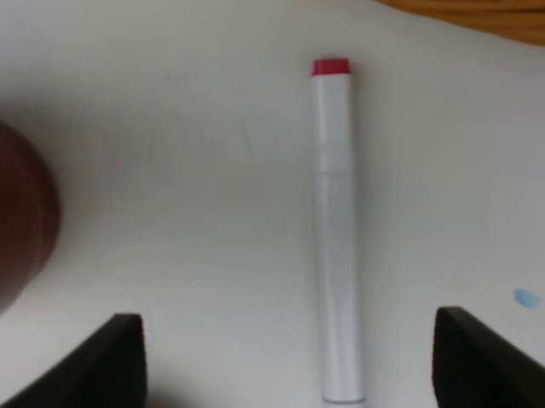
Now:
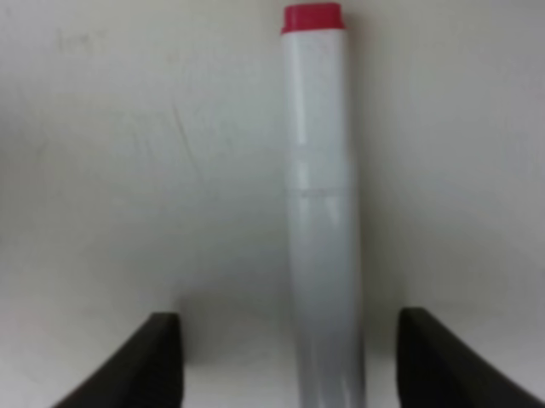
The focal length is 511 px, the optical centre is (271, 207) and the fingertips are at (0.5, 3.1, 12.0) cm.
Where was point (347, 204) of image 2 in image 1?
[352, 181]
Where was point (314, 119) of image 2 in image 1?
[331, 127]
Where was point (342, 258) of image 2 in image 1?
[349, 217]
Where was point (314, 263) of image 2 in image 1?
[330, 220]
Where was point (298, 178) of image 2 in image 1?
[320, 164]
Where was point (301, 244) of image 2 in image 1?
[322, 207]
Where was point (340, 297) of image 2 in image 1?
[346, 243]
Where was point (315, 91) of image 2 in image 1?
[332, 110]
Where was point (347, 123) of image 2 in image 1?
[352, 130]
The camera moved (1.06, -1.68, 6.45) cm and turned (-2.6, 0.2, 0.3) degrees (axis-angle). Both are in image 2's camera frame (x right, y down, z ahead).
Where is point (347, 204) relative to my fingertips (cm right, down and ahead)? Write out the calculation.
Match in image 1: (352, 181)
Lens distortion: small
Without the rotation = (352, 181) rotated by (2.6, -0.2, -0.3) degrees = (350, 157)
Parallax in y = 157 - 204 = -47 px
Pixels from centre = 157 - 207 = -50 px
Depth = (focal length * move down - pixels from centre * move ahead) / parallax = (511 * (-1.68) - (-50) * 6.45) / (-47) = (-858.48 - (-322.5)) / (-47) = -535.98 / (-47) = 11.4 cm
Right of the camera = (x - centre x) * depth / focal length = (347 - 271) * 11.4 / 511 = 1.7 cm
Down from the camera = (y - centre y) * depth / focal length = (204 - 207) * 11.4 / 511 = -0.1 cm
Offset = (right, down, depth) - fingertips = (1.7, -0.1, 11.4) - (0.5, 3.1, 12.0) = (1.2, -3.2, -0.6) cm
Would the fingertips close on that exact spot? no
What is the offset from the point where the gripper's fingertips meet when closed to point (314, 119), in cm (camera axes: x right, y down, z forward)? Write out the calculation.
Match in image 1: (331, 127)
Lens distortion: small
Without the rotation = (331, 127) rotated by (2.6, -0.2, -0.3) degrees = (329, 103)
Parallax in y = 103 - 119 = -16 px
Pixels from centre = 103 - 207 = -104 px
Depth = (focal length * move down - pixels from centre * move ahead) / parallax = (511 * (-1.68) - (-104) * 6.45) / (-16) = (-858.48 - (-670.8)) / (-16) = -187.68 / (-16) = 11.7 cm
Right of the camera = (x - centre x) * depth / focal length = (314 - 271) * 11.7 / 511 = 1.0 cm
Down from the camera = (y - centre y) * depth / focal length = (119 - 207) * 11.7 / 511 = -2.0 cm
Offset = (right, down, depth) - fingertips = (1.0, -2.0, 11.7) - (0.5, 3.1, 12.0) = (0.5, -5.1, -0.3) cm
Would the fingertips close on that exact spot? no
